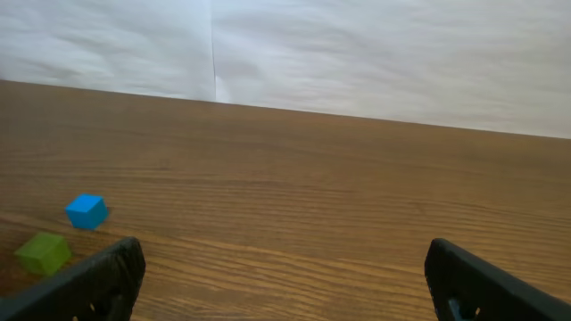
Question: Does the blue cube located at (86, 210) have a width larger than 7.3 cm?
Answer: No

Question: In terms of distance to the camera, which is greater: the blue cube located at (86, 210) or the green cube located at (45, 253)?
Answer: The blue cube is further.

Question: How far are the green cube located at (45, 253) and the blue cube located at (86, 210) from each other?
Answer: Estimated: 0.061 m.

